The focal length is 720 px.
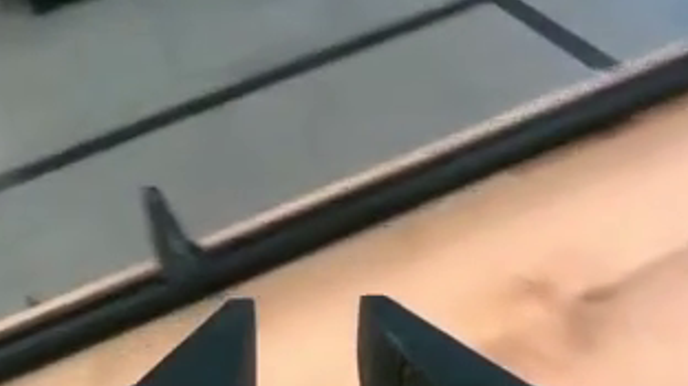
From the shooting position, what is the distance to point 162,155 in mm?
1870

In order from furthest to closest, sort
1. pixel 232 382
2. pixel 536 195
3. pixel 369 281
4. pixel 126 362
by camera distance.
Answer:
pixel 536 195
pixel 369 281
pixel 126 362
pixel 232 382

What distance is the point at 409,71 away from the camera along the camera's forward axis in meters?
2.03

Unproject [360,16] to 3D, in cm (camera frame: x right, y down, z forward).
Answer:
(4.4, -55.0, 226.8)

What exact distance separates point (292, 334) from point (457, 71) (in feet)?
5.62

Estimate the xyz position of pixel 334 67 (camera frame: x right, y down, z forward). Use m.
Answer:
(-0.035, -0.361, 2.079)

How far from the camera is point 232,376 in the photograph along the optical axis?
0.08 metres

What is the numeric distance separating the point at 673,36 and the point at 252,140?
114.6 cm

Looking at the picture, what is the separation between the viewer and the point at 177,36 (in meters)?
2.31

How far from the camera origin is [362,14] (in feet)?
7.47

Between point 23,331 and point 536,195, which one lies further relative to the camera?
point 536,195

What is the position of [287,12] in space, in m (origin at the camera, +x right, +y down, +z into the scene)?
(-0.190, -0.592, 2.348)

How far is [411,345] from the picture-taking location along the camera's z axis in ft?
0.29

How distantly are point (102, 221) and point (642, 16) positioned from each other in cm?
157.0

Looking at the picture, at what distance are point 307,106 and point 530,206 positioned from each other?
1.56 metres

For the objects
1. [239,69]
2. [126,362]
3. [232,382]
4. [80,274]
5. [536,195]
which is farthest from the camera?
[239,69]

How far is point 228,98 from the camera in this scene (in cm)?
202.4

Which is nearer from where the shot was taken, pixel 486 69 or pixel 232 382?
pixel 232 382

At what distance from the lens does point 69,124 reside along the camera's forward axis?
6.628ft

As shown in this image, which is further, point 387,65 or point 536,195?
point 387,65

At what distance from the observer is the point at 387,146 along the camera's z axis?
5.923ft

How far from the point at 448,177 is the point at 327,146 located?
139.4cm

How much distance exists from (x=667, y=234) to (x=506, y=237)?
8.2 centimetres
